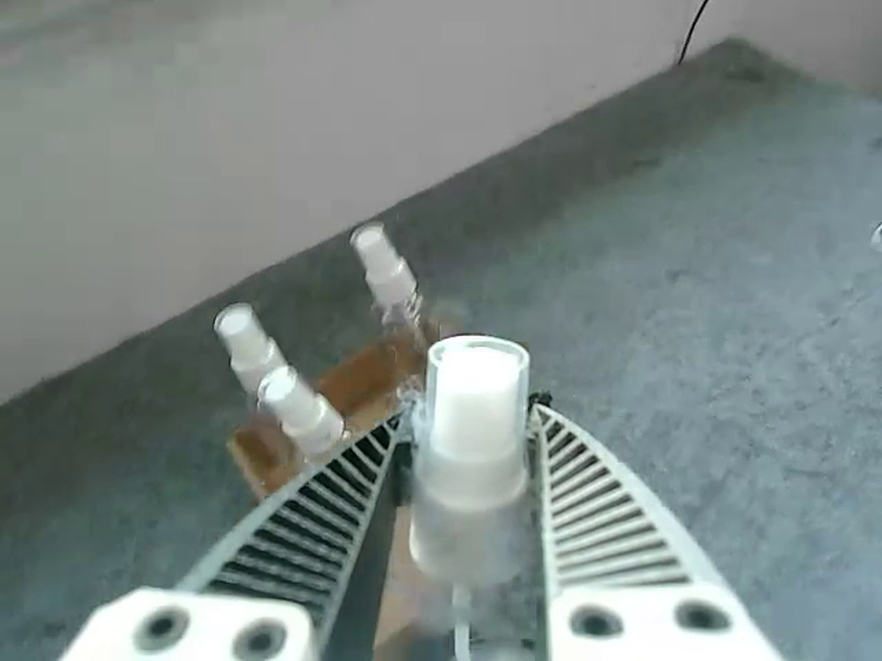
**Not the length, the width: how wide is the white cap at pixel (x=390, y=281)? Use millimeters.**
20 mm

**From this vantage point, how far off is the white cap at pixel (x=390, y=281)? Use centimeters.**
32.4 cm

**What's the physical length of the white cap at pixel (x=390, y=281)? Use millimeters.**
45 mm

